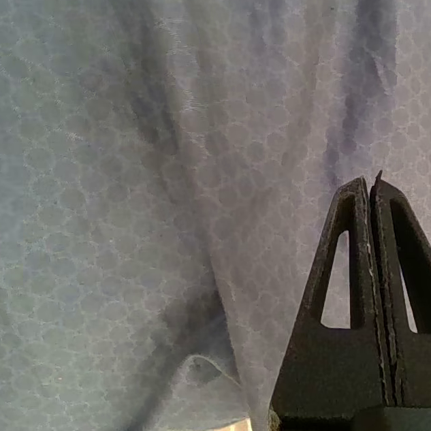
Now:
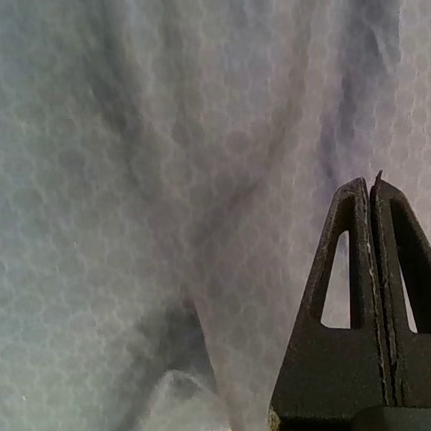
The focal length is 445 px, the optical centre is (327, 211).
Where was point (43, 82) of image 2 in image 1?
[90, 99]
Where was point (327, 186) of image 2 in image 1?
[330, 192]
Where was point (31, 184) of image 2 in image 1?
[76, 187]
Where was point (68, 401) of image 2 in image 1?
[98, 382]
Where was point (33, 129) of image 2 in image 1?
[80, 139]
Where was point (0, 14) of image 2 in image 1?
[57, 42]
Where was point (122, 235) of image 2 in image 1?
[152, 233]
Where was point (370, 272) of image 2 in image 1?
on the gripper
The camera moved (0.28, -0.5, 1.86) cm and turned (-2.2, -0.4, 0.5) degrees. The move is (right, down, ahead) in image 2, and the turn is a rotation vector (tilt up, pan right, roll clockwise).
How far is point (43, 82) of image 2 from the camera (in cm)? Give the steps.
Match in image 1: (90, 99)
Lens distortion: small
Without the rotation = (90, 99) rotated by (2.2, 0.4, -0.5) degrees = (90, 83)
Parallax in x = 90 - 43 = 47 px
Pixels from centre = 90 - 327 = -237 px
Depth = (focal length · move right - pixels from centre · move ahead) / parallax = (445 · 0.28 - (-237) · 1.86) / 47 = (124.6 - (-440.82)) / 47 = 565.42 / 47 = 12.0 cm
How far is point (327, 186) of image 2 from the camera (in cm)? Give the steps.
Match in image 1: (330, 192)
Lens distortion: small
Without the rotation = (330, 192) rotated by (2.2, 0.4, -0.5) degrees = (333, 175)
Parallax in y = 175 - 186 = -11 px
Pixels from centre = 175 - 211 = -36 px
Depth = (focal length · move down - pixels from centre · move ahead) / parallax = (445 · (-0.5) - (-36) · 1.86) / (-11) = (-222.5 - (-66.96)) / (-11) = -155.54 / (-11) = 14.1 cm
